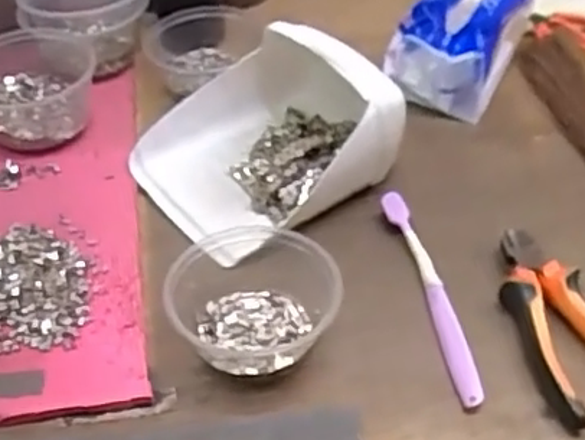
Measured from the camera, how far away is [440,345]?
0.51 metres

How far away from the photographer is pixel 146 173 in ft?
2.09

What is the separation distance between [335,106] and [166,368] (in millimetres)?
268

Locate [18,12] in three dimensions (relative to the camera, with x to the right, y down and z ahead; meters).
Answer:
(-0.239, -0.179, 0.709)

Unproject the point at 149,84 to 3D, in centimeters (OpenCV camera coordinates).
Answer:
(-13.5, -12.6, 76.7)

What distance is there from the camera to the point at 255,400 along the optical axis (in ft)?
1.62

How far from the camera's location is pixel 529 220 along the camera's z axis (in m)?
0.61

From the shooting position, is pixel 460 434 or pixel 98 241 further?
pixel 98 241

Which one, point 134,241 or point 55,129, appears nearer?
point 134,241

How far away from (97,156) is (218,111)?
105 mm

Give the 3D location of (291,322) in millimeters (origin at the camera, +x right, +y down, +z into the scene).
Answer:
(-1, 68, 529)

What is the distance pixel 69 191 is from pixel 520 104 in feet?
1.28

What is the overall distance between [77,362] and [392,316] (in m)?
0.21

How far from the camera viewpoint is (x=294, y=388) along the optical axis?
495 millimetres

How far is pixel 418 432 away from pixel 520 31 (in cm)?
43.0

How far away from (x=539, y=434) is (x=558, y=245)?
16.6 centimetres

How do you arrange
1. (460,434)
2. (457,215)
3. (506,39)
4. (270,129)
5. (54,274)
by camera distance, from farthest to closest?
(506,39), (270,129), (457,215), (54,274), (460,434)

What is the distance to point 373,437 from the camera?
46.6 centimetres

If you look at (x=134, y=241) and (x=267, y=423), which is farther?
(x=134, y=241)

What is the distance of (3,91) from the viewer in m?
0.67

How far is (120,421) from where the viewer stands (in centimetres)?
47.8

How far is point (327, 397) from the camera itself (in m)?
0.49

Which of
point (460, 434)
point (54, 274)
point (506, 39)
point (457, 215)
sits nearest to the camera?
point (460, 434)
